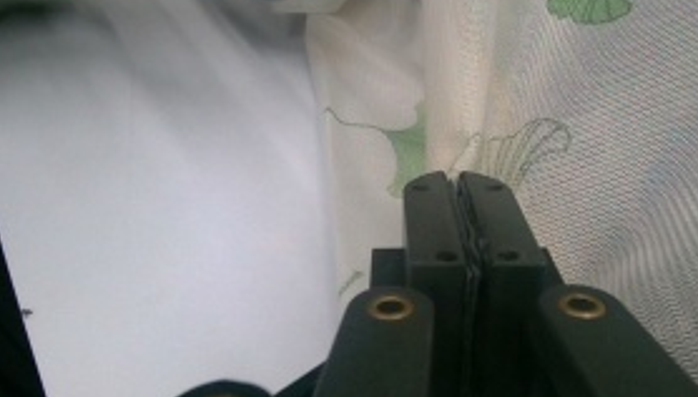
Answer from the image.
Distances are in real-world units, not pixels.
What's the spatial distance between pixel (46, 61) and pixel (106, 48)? 2.8 cm
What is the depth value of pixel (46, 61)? 28.1 cm
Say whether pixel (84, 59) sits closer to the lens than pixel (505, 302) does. no
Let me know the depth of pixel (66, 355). 19.2 cm
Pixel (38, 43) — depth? 28.9 cm
